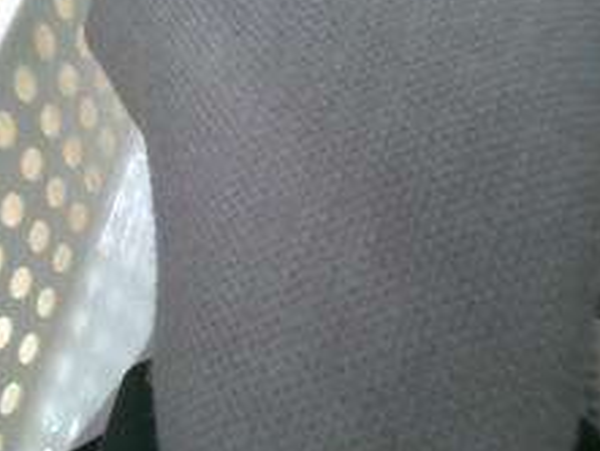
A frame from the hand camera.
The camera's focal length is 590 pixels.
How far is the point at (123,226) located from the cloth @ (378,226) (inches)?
5.9
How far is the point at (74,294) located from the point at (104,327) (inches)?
0.6
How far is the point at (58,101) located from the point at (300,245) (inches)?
5.3
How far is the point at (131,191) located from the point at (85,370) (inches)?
2.4
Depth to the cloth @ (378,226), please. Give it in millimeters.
56
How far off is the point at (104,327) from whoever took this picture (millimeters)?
177
